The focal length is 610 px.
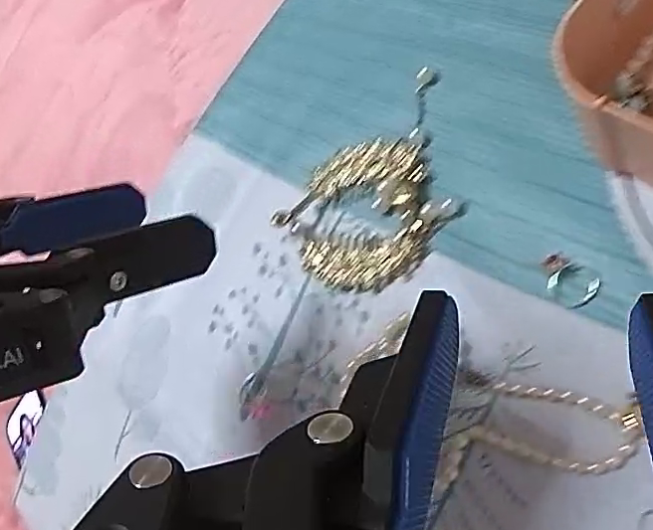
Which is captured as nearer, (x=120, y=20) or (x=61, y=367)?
(x=61, y=367)

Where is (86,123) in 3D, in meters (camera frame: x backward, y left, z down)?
(-0.705, 0.309, -0.155)

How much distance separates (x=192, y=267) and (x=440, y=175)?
0.127 m

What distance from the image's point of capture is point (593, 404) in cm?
19.6

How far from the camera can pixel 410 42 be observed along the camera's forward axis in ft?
1.005

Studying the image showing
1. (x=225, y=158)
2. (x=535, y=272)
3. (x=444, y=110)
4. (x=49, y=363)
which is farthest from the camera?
(x=225, y=158)

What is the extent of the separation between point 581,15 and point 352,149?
0.420ft

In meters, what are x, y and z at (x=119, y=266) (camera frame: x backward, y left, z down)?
(-0.168, 0.060, 0.002)

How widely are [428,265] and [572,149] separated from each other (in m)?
0.078

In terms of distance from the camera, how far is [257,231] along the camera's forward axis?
0.310 m

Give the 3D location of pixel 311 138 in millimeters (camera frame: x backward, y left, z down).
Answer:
(-315, 9, -65)

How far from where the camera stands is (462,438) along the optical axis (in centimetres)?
21.8

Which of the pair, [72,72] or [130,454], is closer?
[130,454]

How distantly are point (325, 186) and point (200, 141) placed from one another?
110 mm

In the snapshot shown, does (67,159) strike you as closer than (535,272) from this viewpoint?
No

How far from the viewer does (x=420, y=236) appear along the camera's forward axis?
25.6 cm

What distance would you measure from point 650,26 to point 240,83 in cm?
24.2

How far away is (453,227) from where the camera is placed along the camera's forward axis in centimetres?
25.2

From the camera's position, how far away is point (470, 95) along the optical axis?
10.72 inches

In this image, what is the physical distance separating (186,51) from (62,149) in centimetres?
21.3

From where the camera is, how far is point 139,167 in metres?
0.610

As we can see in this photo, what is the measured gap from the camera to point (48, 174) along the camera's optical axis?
0.713m

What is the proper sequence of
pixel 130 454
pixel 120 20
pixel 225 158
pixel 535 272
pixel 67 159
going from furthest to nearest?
pixel 120 20, pixel 67 159, pixel 225 158, pixel 130 454, pixel 535 272
